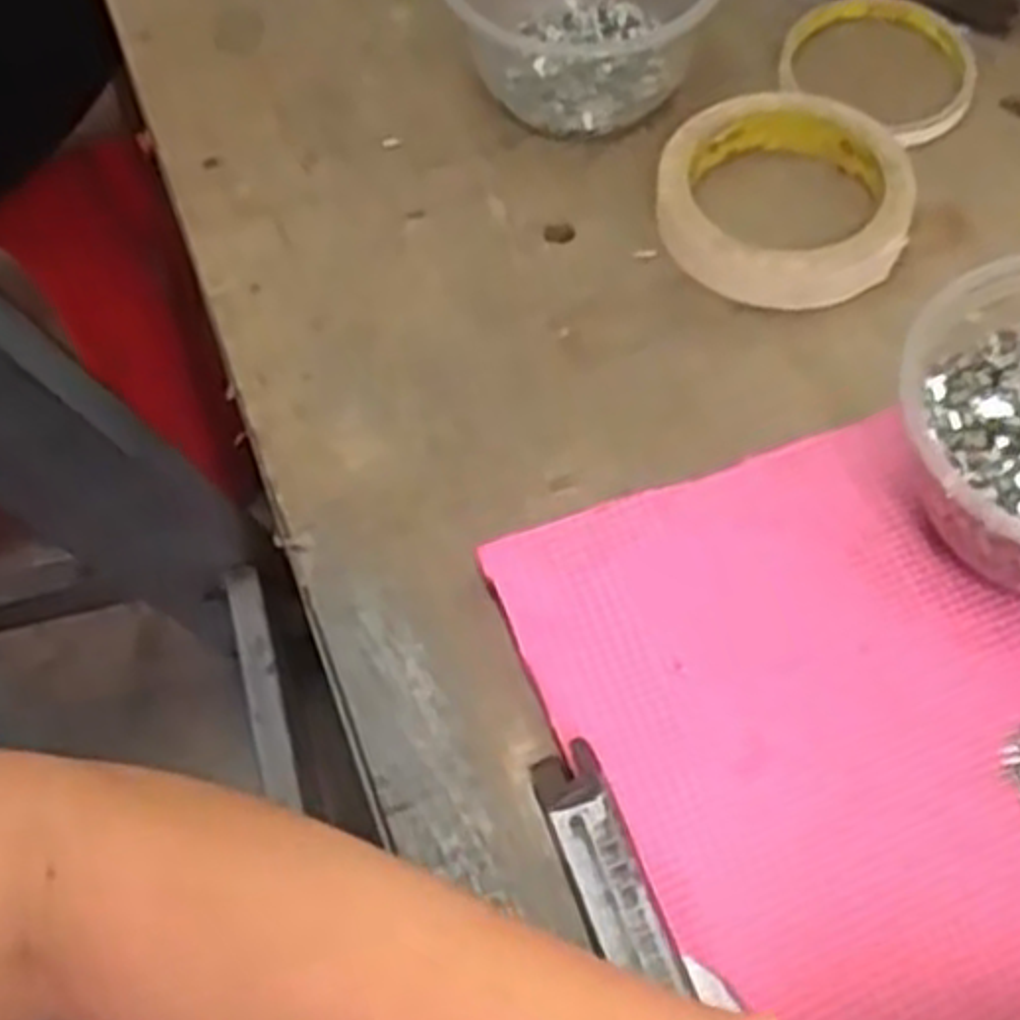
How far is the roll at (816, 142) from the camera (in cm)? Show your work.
Edges: (656, 202), (916, 202)
Actual span: about 10.2 cm
Apparent span = 916 - 656 = 260 px
Focal length: about 1390 px
Depth = focal length * actual span / apparent span = 1390 * 10.2 / 260 = 54.5 cm
